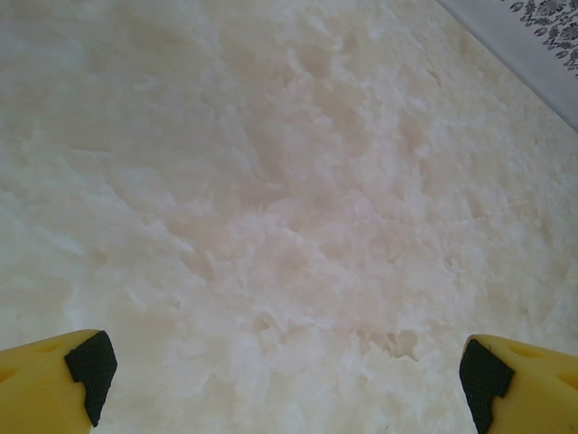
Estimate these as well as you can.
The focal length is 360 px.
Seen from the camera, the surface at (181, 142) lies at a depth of 25.7 centimetres.
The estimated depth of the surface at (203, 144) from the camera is 26.5 centimetres.
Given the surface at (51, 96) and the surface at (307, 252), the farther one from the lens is the surface at (307, 252).
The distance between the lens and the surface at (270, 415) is 25.6 centimetres.
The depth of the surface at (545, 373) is 6.8 centimetres.
